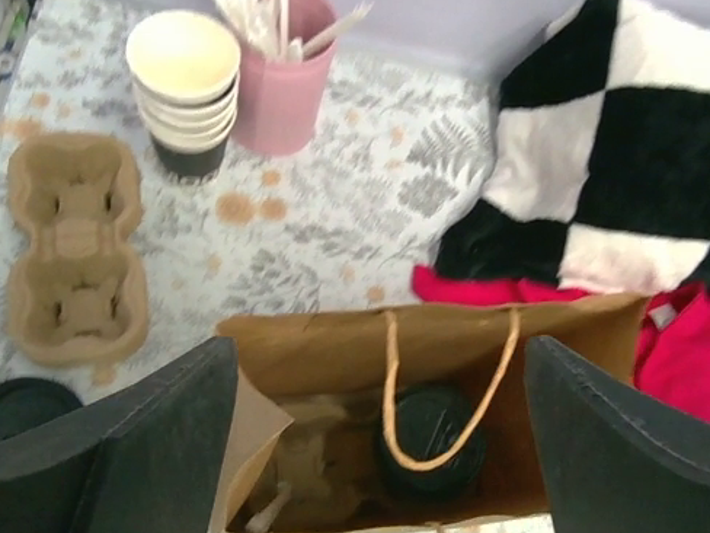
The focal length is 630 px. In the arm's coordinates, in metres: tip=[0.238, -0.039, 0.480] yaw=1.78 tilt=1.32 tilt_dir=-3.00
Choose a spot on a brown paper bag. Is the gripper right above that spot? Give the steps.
Brown paper bag: at (451, 342)
Spot straight below the gripper: (244, 493)
Error right in the picture ≈ 0.110 m
Error up in the picture ≈ 0.079 m
Picture right, in the arm's axes = (cos(yaw), sin(yaw)) = (cos(1.78), sin(1.78)) = (-0.208, 0.978)
Picture up, in the arm's axes = (-sin(yaw), cos(yaw)) = (-0.978, -0.208)
Move = error right × picture right + error up × picture up = 0.110 × (-0.208, 0.978) + 0.079 × (-0.978, -0.208) = (-0.100, 0.091) m
Target = tip + move = (0.238, -0.039) + (-0.100, 0.091) = (0.138, 0.052) m
Distance to move = √((-0.100)² + 0.091²) = 0.135 m
Lined up (within 0.02 m)? 0.135 ≥ 0.02, so no
